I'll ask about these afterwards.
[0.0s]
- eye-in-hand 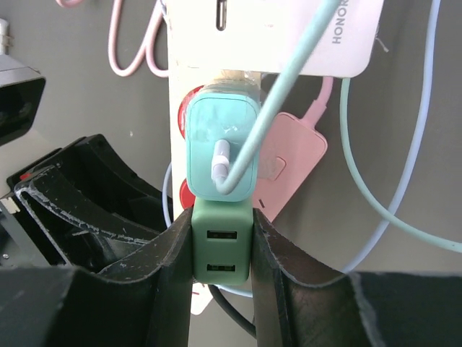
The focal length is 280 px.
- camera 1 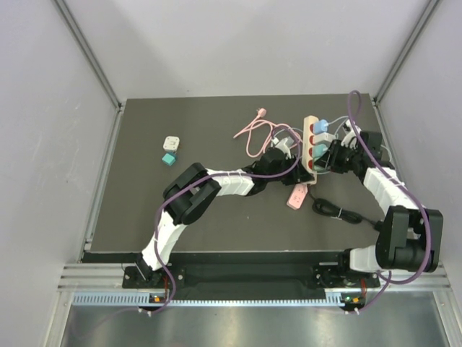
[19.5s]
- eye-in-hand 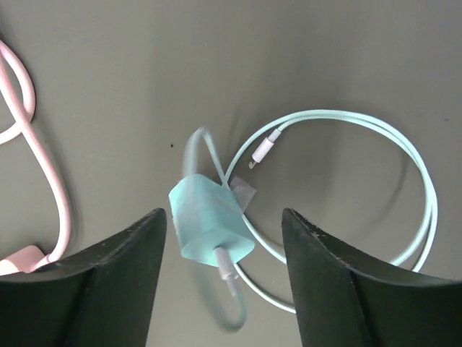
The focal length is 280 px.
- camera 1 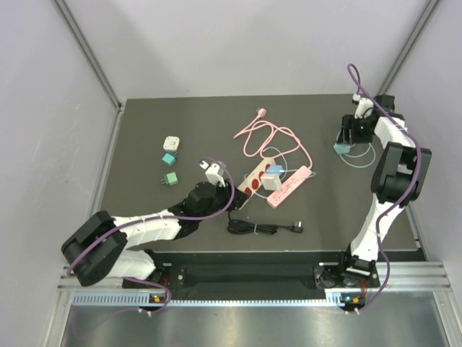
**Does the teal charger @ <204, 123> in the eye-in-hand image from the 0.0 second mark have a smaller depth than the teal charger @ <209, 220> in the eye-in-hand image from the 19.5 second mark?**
Yes.

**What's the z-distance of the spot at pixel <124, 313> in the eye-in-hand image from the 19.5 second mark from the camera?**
9.0cm.

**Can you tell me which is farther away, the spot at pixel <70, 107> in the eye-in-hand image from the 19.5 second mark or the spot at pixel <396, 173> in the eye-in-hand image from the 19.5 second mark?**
The spot at pixel <70, 107> in the eye-in-hand image from the 19.5 second mark.

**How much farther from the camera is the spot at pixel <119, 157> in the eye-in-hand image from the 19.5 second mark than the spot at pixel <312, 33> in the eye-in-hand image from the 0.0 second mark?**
12.3cm.

